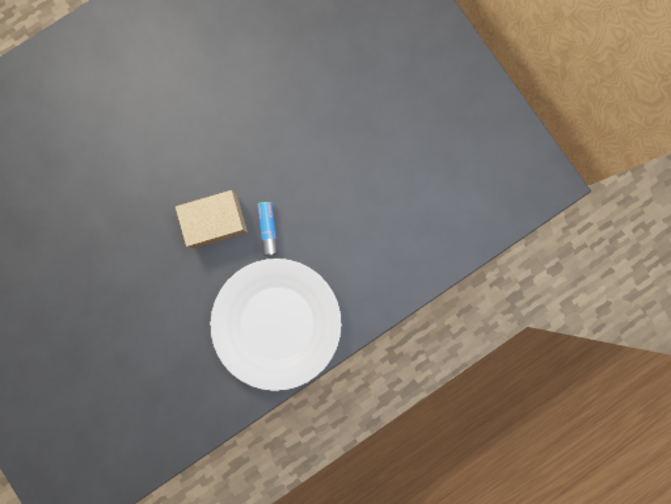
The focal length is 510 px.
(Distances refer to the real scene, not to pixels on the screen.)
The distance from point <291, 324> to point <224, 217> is 156 mm.
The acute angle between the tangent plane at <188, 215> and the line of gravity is 90°.
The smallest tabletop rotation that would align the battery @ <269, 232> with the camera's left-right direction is 83°.
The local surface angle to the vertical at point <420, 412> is 0°.
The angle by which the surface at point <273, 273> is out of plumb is 68°.
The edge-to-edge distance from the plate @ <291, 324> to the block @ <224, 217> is 40 mm.
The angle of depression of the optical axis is 86°.
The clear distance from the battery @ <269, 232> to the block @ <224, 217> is 18 mm.
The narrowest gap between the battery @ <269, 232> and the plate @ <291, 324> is 6 mm.
